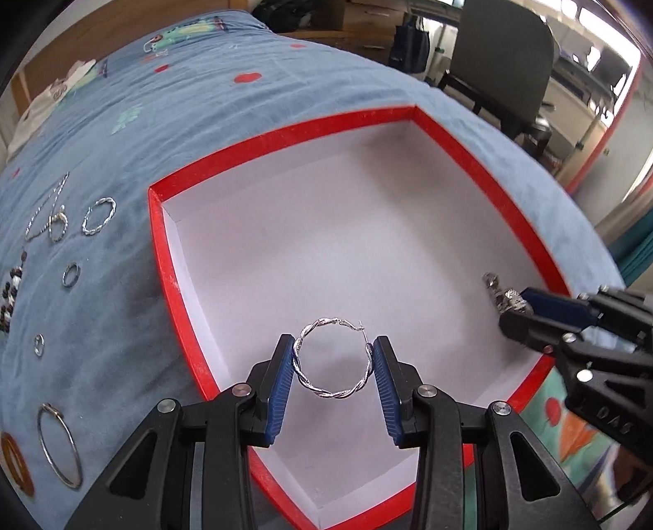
Judging by eye, the spot at (x=390, y=179) is 18.6 cm from the camera.
The straight-line distance between the red box at (x=163, y=260) and the blue bedspread at (x=287, y=107) is 21.8 cm.
The camera is separated from the spot at (x=156, y=96) by 28.7 cm.
The z-distance from the camera to the red box at (x=163, y=260) is 10.6 cm.
Depth-wise, the blue bedspread at (x=287, y=107) exceeds the spot at (x=193, y=229) by 8.8 cm.
When the spot at (x=313, y=287) and the spot at (x=275, y=398) are compared by camera distance, the farther is the spot at (x=313, y=287).
From the viewpoint of this photo, the spot at (x=415, y=122) is 17.8 cm away.
The z-distance from the camera to the spot at (x=305, y=133) is 15.5 cm.
